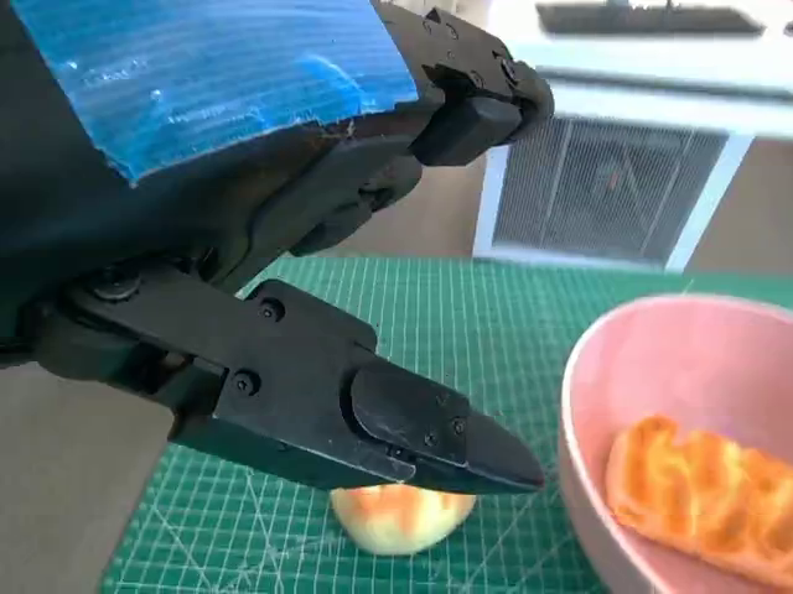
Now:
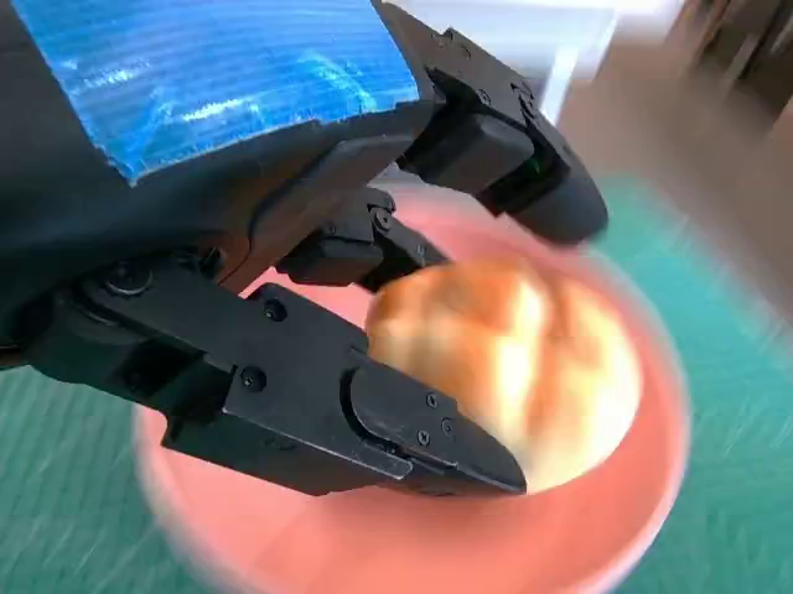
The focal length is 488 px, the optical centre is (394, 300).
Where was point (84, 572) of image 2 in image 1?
[430, 578]
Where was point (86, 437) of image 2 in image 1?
hidden
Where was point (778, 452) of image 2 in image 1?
out of view
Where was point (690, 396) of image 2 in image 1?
out of view
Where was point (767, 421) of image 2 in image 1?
out of view
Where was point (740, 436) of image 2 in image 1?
out of view
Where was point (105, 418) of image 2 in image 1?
hidden
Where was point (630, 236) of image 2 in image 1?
out of view
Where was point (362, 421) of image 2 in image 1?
on the gripper
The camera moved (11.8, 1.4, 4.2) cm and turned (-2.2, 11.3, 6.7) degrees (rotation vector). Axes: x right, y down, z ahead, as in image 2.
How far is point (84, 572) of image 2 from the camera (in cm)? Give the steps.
In image 1: (430, 578)
Lens distortion: small
With the camera's turn undone = (430, 578) rotated by (2.2, -11.3, -6.7) degrees = (364, 553)
Disparity in x = 364 − 84 = 280 px
Pixels from centre = 364 − 394 = -30 px
Depth = (focal length × move right − pixels from centre × move ahead) ÷ disparity = (488 × 11.8 − (-30) × 4.2) ÷ 280 = (5758.4 − (-126)) ÷ 280 = 5884.4 ÷ 280 = 21.0 cm
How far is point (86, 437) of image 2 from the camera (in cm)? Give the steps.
In image 1: hidden, so can't triangulate
Depth ≈ 24.8 cm
